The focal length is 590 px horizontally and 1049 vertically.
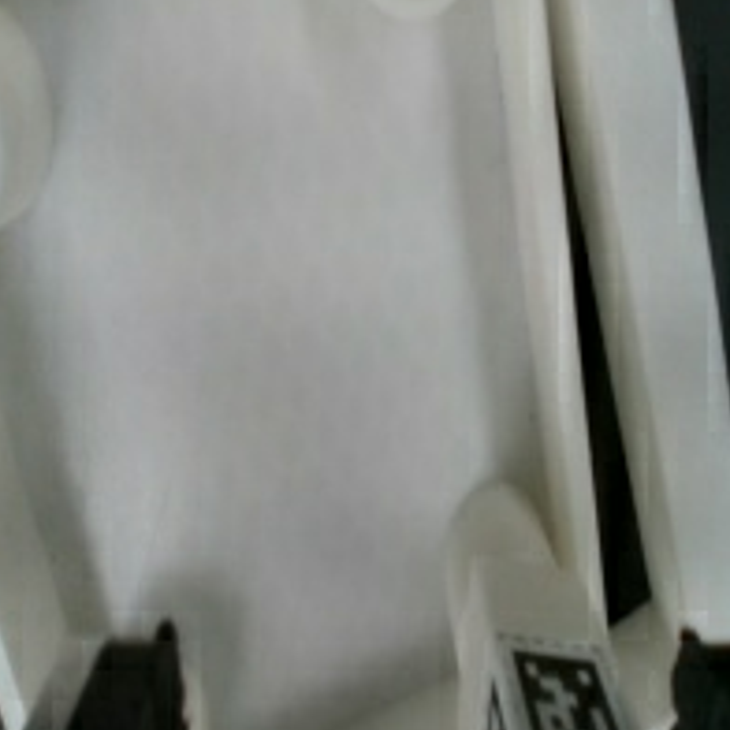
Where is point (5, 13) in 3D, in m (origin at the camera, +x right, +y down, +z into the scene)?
(-0.091, -0.050, 0.153)

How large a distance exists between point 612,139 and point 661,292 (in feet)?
0.087

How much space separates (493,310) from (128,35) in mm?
109

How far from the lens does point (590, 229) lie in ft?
0.536

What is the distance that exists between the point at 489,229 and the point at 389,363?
3.7 cm

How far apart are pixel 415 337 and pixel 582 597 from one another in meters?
0.062

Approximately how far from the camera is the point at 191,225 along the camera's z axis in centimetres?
16.7

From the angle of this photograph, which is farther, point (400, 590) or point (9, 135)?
point (400, 590)

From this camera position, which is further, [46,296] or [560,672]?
[46,296]

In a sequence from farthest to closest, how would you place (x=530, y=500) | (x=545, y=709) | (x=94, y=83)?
(x=530, y=500) → (x=94, y=83) → (x=545, y=709)

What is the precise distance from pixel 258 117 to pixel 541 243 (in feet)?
0.269

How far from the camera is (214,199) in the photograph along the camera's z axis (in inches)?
6.54

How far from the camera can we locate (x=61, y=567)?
185 mm

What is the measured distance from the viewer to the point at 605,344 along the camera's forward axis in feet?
0.581

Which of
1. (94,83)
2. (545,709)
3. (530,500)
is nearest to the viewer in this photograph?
(545,709)

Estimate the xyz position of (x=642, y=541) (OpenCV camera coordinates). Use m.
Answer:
(0.091, 0.033, 0.190)

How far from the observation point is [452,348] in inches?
6.94

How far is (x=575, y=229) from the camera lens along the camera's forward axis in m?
0.171

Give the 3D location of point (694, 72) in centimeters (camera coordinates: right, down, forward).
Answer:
(9.4, -4.7, 16.5)

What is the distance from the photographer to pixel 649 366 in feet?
0.499

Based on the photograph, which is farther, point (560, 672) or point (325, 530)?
point (325, 530)

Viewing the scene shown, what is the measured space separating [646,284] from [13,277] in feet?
0.562

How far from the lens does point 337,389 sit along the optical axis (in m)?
0.177
